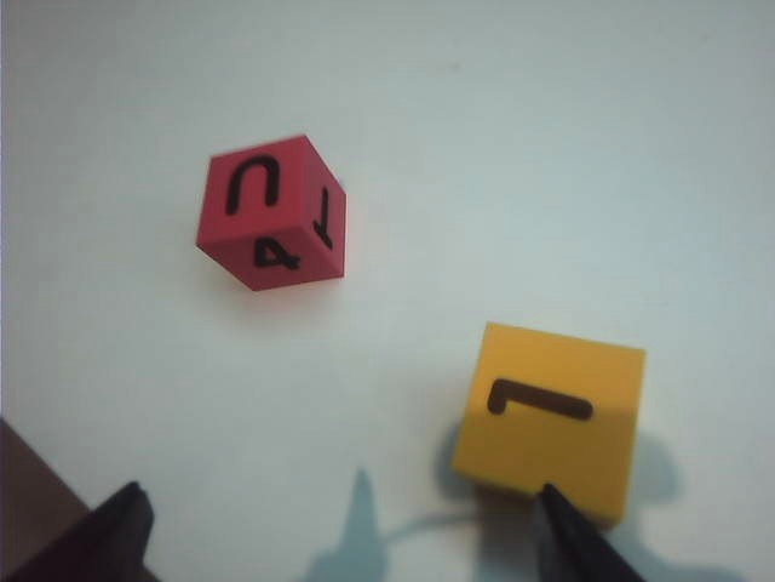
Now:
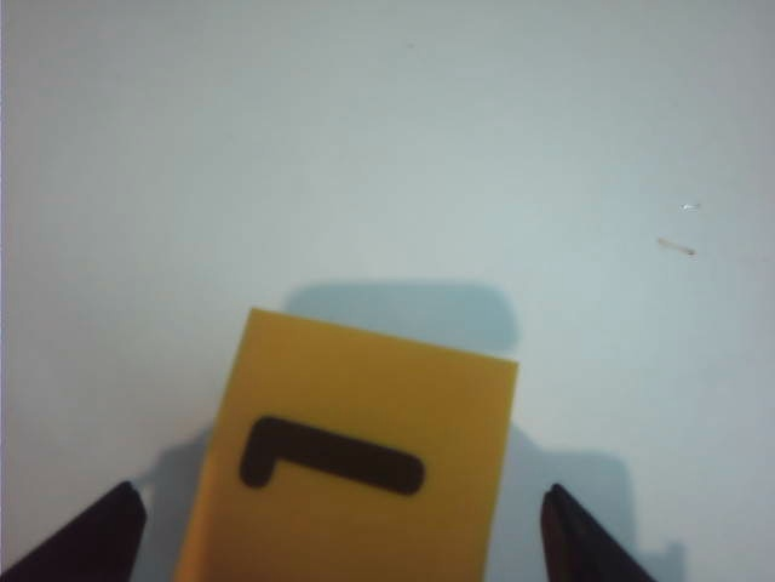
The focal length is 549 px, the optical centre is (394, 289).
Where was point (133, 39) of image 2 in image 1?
[120, 93]
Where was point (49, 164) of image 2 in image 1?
[83, 170]
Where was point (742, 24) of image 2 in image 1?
out of view
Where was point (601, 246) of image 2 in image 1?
[403, 86]
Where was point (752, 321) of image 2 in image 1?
[500, 87]
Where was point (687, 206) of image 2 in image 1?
[450, 46]
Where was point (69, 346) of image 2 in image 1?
[108, 252]
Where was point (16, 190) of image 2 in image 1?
[67, 190]
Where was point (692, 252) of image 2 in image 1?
[457, 67]
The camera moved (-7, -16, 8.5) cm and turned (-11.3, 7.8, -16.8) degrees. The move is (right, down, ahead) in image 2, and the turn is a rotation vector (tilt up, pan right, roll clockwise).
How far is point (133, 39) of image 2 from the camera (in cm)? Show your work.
Match in image 1: (120, 93)
Lens distortion: small
Without the rotation = (120, 93) rotated by (11.3, -7.8, 16.8) degrees = (82, -163)
Parallax in y = -163 - 39 = -202 px
Pixels from centre = -163 - 289 = -452 px
Depth = (focal length * move down - pixels from centre * move ahead) / parallax = (549 * (-16) - (-452) * 8.5) / (-202) = (-8784 - (-3842)) / (-202) = -4942 / (-202) = 24.5 cm
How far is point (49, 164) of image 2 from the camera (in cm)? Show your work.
Match in image 1: (83, 170)
Lens distortion: small
Without the rotation = (83, 170) rotated by (11.3, -7.8, 16.8) degrees = (18, -83)
Parallax in y = -83 - 164 = -247 px
Pixels from centre = -83 - 289 = -372 px
Depth = (focal length * move down - pixels from centre * move ahead) / parallax = (549 * (-16) - (-372) * 8.5) / (-247) = (-8784 - (-3162)) / (-247) = -5622 / (-247) = 22.8 cm
